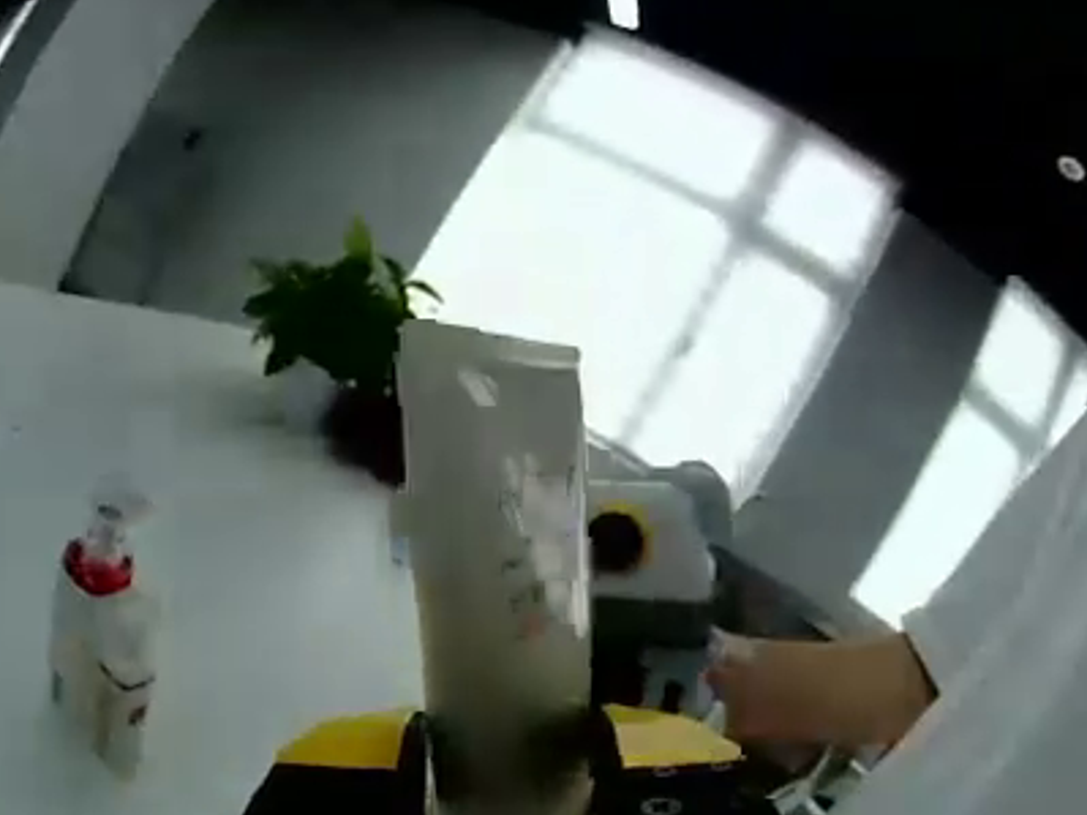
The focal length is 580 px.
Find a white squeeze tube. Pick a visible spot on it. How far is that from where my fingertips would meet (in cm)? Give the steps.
Where the fingertips would meet: at (481, 690), depth ≈ 12.4 cm
White squeeze tube: at (494, 402), depth ≈ 9.2 cm
Ahead = object depth - fingertip depth = 9.2 - 12.4 = -3.2 cm
Right of the fingertips ≈ 0.3 cm
Down from the fingertips ≈ -6.1 cm
Total distance = √(ahead² + right² + down²) = √((-3.2)² + 0.3² + (-6.1)²) = 6.9 cm
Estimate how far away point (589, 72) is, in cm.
212.6
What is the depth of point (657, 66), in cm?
204.6
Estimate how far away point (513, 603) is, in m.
0.09
